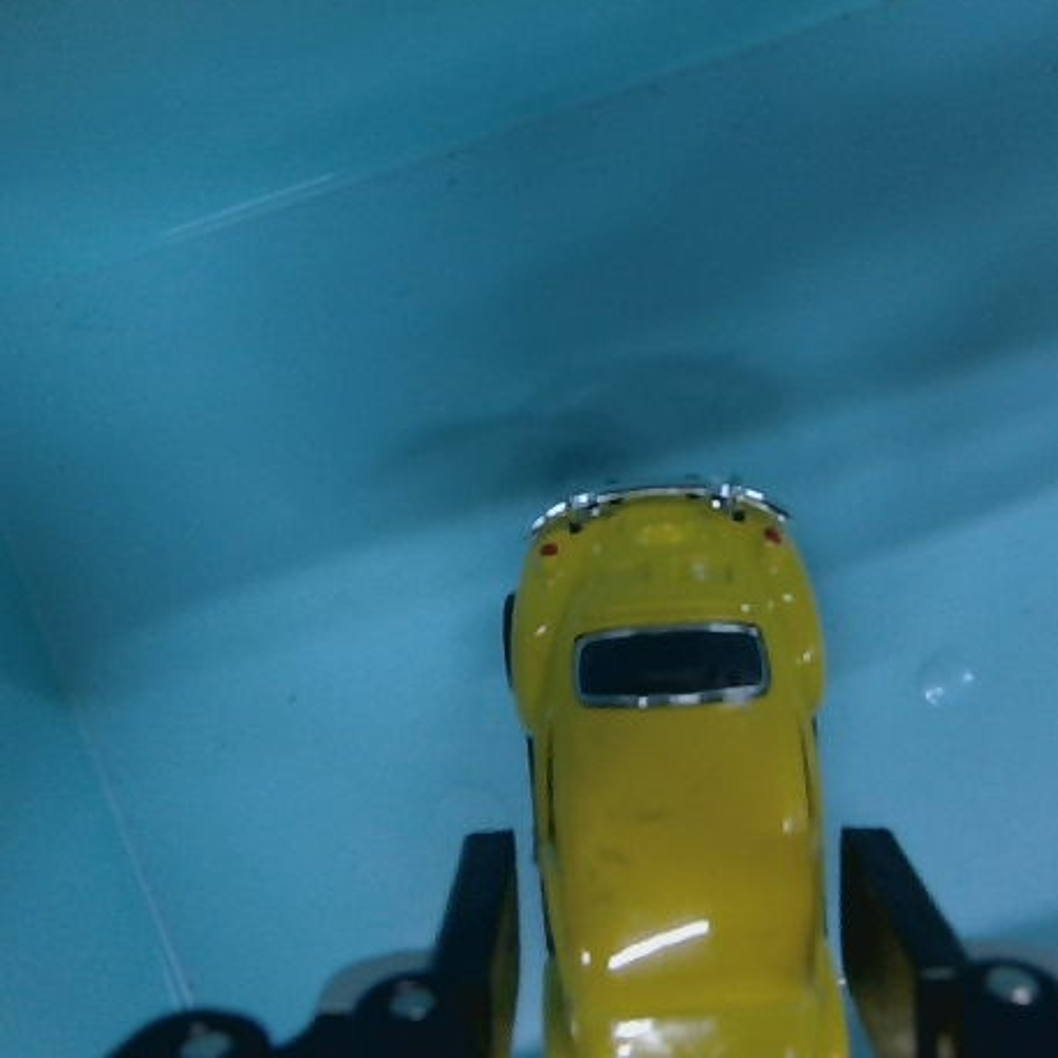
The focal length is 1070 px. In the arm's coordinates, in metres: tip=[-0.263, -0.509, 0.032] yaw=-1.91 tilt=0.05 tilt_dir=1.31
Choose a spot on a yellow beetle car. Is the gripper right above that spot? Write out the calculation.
Yellow beetle car: at (674, 758)
Where the gripper would land: (679, 897)
Gap right in the picture ≈ 0.000 m
Gap up in the picture ≈ 0.028 m
Picture right, in the arm's axes = (cos(yaw), sin(yaw)) = (cos(-1.91), sin(-1.91)) = (-0.333, -0.943)
Picture up, in the arm's axes = (-sin(yaw), cos(yaw)) = (0.943, -0.333)
Move = gap right × picture right + gap up × picture up = 0.000 × (-0.333, -0.943) + 0.028 × (0.943, -0.333) = (0.026, -0.009) m
Goal = tip + move = (-0.263, -0.509) + (0.026, -0.009) = (-0.237, -0.518) m
Distance to move = √(0.026² + (-0.009)²) = 0.028 m
Lined up (within 0.02 m)? 0.028 ≥ 0.02, so no
